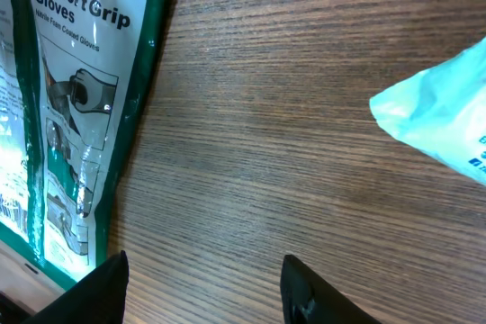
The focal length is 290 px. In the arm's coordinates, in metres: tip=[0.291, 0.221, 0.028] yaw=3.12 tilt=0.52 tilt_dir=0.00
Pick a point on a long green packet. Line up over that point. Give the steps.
Long green packet: at (61, 53)
Where the gripper would land: (251, 206)
Offset right in the image ≈ -0.092 m
Offset up in the image ≈ 0.060 m
Image right, in the arm's axes = (cos(yaw), sin(yaw)) = (cos(3.12), sin(3.12)) = (-1.000, 0.022)
Image up, in the arm's axes = (-sin(yaw), cos(yaw)) = (-0.022, -1.000)
Move = offset right * image right + offset up * image up = -0.092 * (-1.000, 0.022) + 0.060 * (-0.022, -1.000) = (0.091, -0.062) m
New position = tip + move = (0.291, 0.221) + (0.091, -0.062) = (0.382, 0.159) m
Length of the move = sqrt(0.091^2 + (-0.062)^2) = 0.110 m
Lined up to begin with (within 0.02 m)? 0.110 >= 0.02, so no
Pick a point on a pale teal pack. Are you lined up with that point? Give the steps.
Pale teal pack: at (434, 111)
Where the gripper would land: (251, 206)
Offset right in the image ≈ 0.048 m
Offset up in the image ≈ 0.054 m
Image right, in the arm's axes = (cos(yaw), sin(yaw)) = (cos(3.12), sin(3.12)) = (-1.000, 0.022)
Image up, in the arm's axes = (-sin(yaw), cos(yaw)) = (-0.022, -1.000)
Move = offset right * image right + offset up * image up = 0.048 * (-1.000, 0.022) + 0.054 * (-0.022, -1.000) = (-0.049, -0.053) m
New position = tip + move = (0.291, 0.221) + (-0.049, -0.053) = (0.242, 0.168) m
Length of the move = sqrt((-0.049)^2 + (-0.053)^2) = 0.072 m
Lined up (within 0.02 m)? 0.072 >= 0.02, so no
